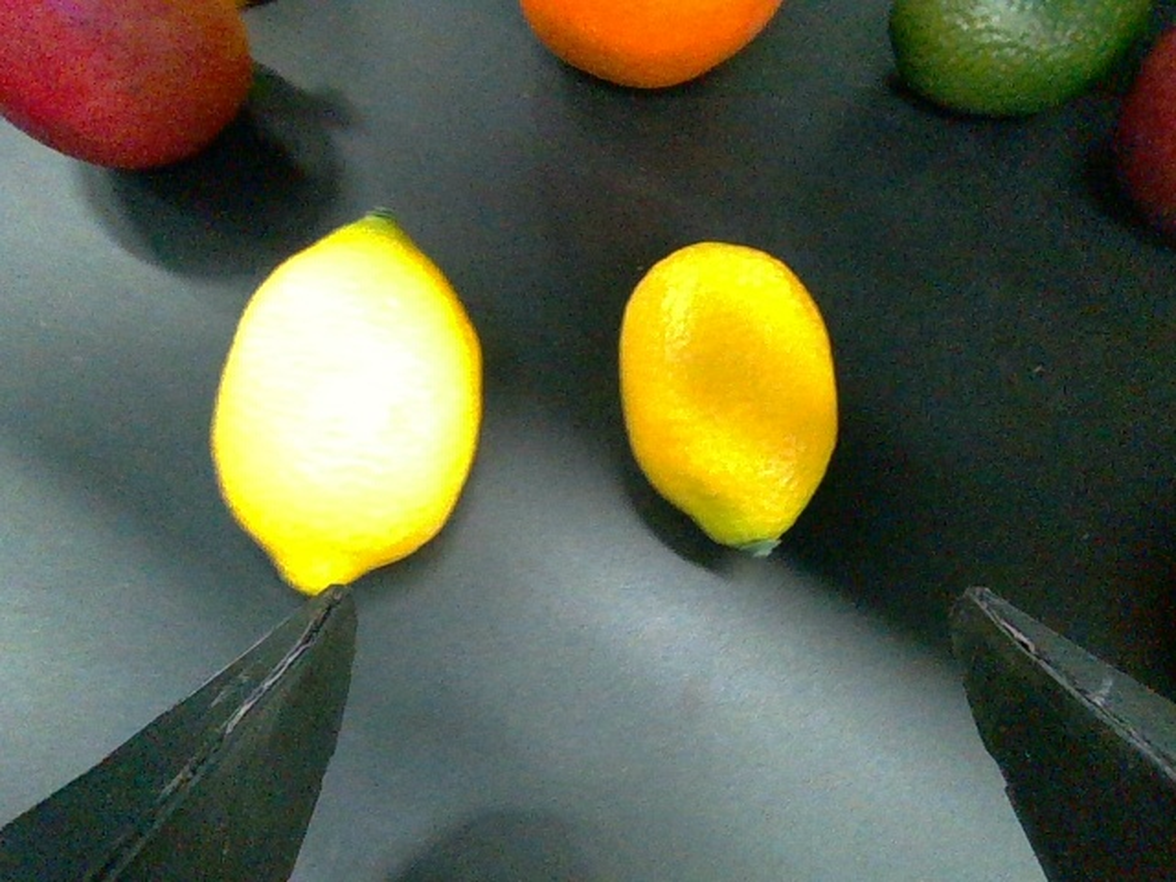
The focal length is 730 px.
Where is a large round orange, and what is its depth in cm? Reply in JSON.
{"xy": [651, 45], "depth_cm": 22.3}
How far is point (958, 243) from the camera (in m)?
0.24
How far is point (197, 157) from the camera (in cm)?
24.0
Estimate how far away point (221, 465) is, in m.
0.16
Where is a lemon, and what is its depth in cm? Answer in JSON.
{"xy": [350, 395], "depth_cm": 15.8}
